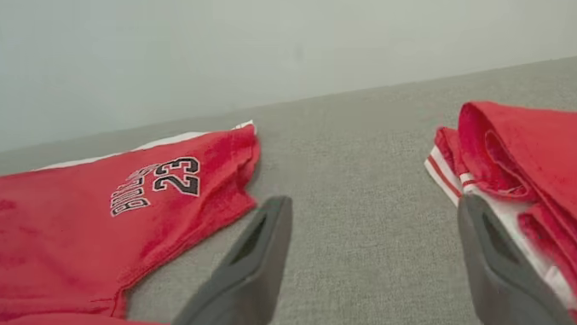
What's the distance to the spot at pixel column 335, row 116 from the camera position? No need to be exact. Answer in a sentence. In camera coordinates, the spot at pixel column 335, row 116 has a depth of 38 centimetres.
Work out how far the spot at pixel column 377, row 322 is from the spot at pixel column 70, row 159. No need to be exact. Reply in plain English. Straight-line distance, the spot at pixel column 377, row 322 to the spot at pixel column 70, row 159: 35 centimetres.
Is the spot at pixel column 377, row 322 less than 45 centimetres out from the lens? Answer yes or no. yes
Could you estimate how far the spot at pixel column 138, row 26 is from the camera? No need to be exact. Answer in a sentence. From where the picture was taken, the spot at pixel column 138, row 26 is about 60 centimetres away.
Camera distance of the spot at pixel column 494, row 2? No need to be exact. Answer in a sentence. The spot at pixel column 494, row 2 sits 50 centimetres from the camera.
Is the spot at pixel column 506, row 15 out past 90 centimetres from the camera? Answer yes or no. no
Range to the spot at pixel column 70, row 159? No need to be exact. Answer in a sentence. The spot at pixel column 70, row 159 is at a depth of 44 centimetres.
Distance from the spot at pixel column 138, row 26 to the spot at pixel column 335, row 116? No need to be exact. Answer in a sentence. Taking depth into account, the spot at pixel column 335, row 116 and the spot at pixel column 138, row 26 are 35 centimetres apart.
